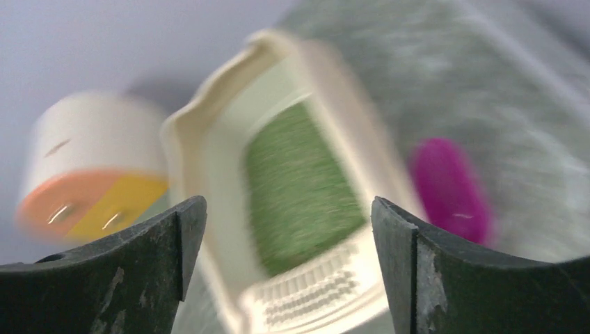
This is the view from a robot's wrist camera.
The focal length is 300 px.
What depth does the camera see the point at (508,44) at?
0.337m
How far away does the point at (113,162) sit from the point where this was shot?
0.434m
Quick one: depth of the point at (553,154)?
0.290m
